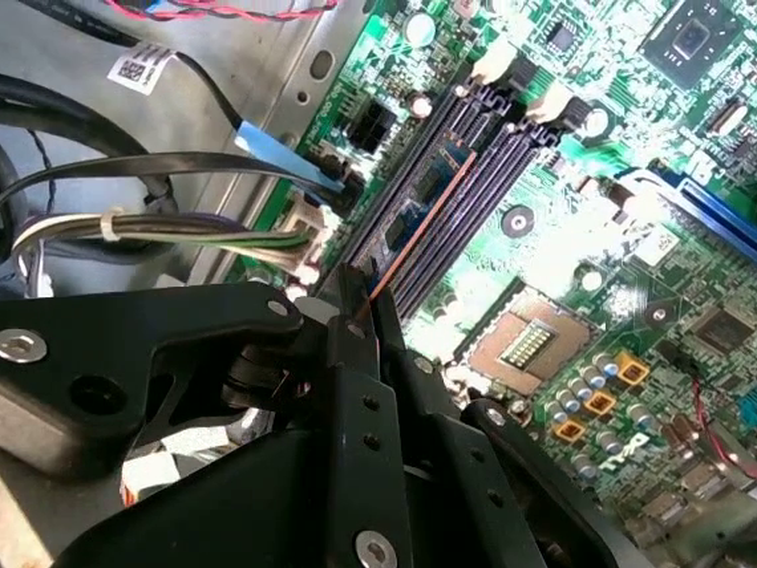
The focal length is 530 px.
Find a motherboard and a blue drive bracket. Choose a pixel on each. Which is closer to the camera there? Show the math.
Motherboard: pixel (545, 162), depth ≈ 17.7 cm
Blue drive bracket: pixel (250, 140), depth ≈ 15.5 cm
Comparison: 15.5 < 17.7
Closer: blue drive bracket
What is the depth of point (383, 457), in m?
0.079
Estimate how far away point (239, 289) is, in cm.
11.2
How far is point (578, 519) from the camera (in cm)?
9.3
